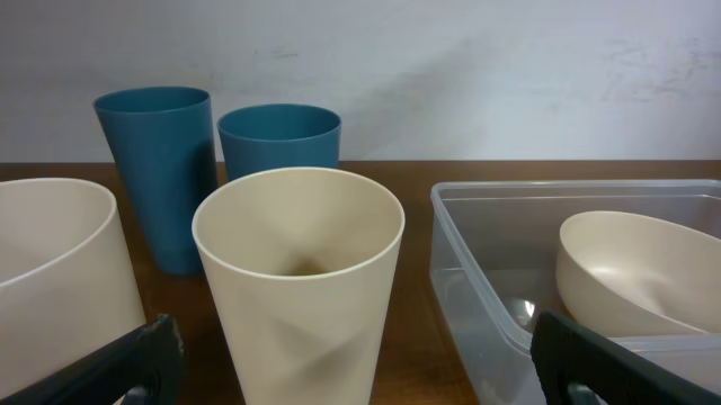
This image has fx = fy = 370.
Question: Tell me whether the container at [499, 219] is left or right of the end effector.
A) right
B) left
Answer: A) right

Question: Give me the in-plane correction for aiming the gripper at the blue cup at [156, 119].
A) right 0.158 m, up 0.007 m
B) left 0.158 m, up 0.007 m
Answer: B) left 0.158 m, up 0.007 m

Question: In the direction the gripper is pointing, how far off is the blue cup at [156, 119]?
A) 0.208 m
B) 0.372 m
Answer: A) 0.208 m

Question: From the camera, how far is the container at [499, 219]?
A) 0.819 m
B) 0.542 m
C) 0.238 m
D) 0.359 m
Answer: D) 0.359 m

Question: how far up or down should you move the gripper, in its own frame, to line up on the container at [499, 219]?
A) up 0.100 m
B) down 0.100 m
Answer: B) down 0.100 m

